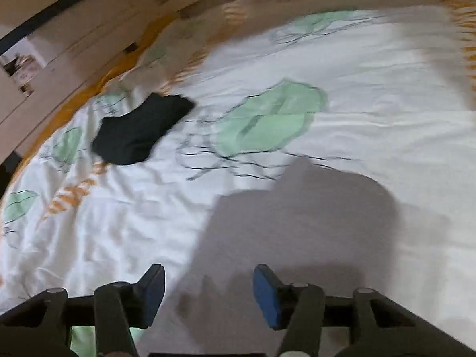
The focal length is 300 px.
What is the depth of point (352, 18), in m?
0.597
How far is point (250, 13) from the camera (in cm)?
103.3
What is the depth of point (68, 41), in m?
1.036
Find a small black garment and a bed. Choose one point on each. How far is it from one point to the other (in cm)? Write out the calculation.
Small black garment: pixel (140, 129), depth ≈ 68.0 cm
Bed: pixel (385, 71), depth ≈ 43.1 cm
Difference in the image plane ≈ 48.0 cm
Depth difference = 68.0 - 43.1 = 24.9 cm
Straight-line distance = √(difference in the image plane² + depth difference²) = √(48.0² + 24.9²) = 54.1 cm
